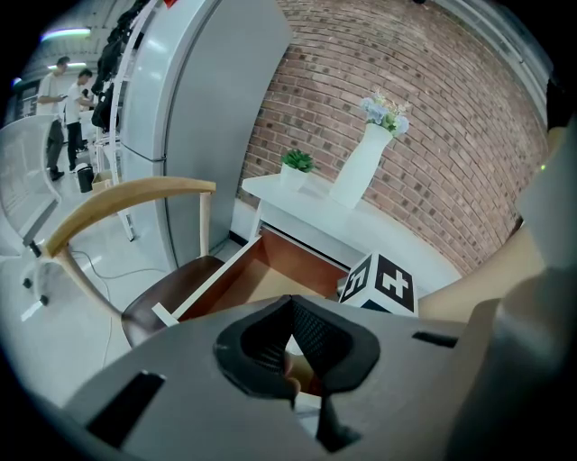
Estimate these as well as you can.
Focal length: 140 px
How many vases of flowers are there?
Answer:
Just one
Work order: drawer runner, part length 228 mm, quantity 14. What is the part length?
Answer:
The part length is 228 mm.
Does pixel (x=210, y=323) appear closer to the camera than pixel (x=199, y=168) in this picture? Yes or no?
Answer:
yes
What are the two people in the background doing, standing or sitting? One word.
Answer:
Standing
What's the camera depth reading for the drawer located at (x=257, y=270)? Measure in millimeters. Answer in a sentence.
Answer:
From the lens, the drawer located at (x=257, y=270) is about 392 mm away.
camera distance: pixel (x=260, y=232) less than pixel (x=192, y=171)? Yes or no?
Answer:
yes
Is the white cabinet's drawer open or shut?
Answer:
The drawer is open.
